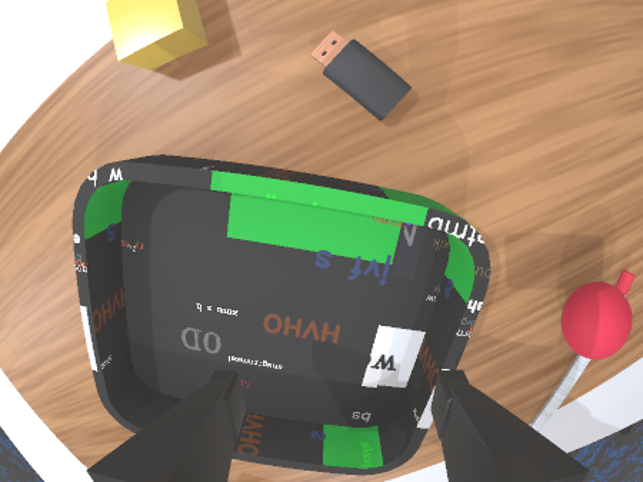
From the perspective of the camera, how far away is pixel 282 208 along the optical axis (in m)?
0.156

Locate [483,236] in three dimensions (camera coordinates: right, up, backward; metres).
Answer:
(0.078, 0.003, -0.161)

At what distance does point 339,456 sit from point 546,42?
24.1 cm

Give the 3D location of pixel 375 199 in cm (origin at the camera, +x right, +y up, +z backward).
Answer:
(1.8, 1.4, -12.2)

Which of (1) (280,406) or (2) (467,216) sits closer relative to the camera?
(2) (467,216)

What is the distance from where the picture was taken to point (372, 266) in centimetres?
16.3

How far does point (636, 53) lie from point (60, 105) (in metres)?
0.313

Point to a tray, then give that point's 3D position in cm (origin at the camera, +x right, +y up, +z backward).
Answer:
(276, 303), at (-2.2, -3.0, -17.0)

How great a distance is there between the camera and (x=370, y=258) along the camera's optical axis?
0.531 feet

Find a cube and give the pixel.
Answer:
(156,22)

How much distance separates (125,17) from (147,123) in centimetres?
5.3

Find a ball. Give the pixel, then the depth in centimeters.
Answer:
(596,321), 13.5 centimeters

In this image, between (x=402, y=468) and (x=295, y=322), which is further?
(x=402, y=468)

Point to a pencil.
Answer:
[573, 369]

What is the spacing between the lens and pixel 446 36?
0.135 metres

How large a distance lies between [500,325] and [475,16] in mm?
158

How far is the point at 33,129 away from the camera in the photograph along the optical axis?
0.481ft

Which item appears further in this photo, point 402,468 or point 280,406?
point 402,468

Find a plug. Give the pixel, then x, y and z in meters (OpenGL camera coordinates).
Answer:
[360,75], at (0.015, 0.067, -0.132)

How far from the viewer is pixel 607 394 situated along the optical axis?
0.636 feet

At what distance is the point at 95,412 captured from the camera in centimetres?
20.3

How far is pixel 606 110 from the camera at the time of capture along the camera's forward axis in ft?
0.454
